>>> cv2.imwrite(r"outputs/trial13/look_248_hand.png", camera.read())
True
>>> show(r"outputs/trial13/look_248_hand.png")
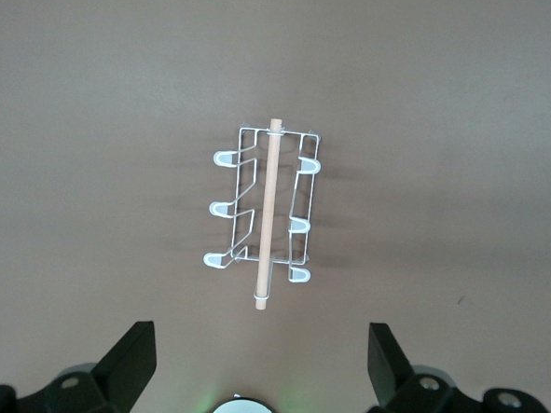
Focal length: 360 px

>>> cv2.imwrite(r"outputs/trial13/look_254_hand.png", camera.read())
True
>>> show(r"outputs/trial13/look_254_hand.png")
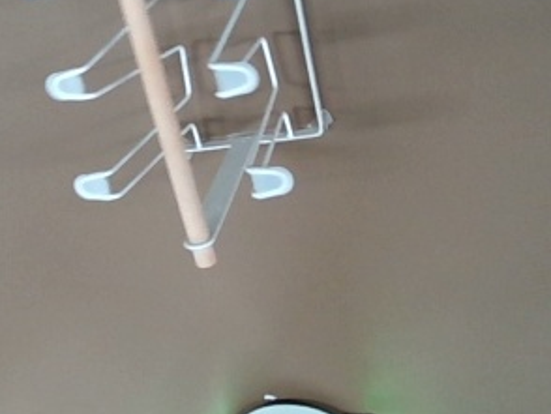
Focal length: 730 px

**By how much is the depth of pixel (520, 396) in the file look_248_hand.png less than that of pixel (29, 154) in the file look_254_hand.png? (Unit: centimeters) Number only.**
55.7

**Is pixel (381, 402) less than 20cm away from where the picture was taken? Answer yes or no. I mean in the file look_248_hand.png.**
yes

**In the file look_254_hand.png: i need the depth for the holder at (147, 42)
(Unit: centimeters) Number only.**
39.5

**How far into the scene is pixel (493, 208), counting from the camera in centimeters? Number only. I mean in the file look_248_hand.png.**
61.8

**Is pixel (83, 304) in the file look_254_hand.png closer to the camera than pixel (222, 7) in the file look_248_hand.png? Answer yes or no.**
no

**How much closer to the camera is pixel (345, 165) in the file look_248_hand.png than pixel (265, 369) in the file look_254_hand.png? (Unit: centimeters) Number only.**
12.7

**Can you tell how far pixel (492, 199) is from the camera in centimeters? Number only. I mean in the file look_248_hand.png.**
61.5

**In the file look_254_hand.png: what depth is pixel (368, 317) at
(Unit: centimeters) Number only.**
69.0

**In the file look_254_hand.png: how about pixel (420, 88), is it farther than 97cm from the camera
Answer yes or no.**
no

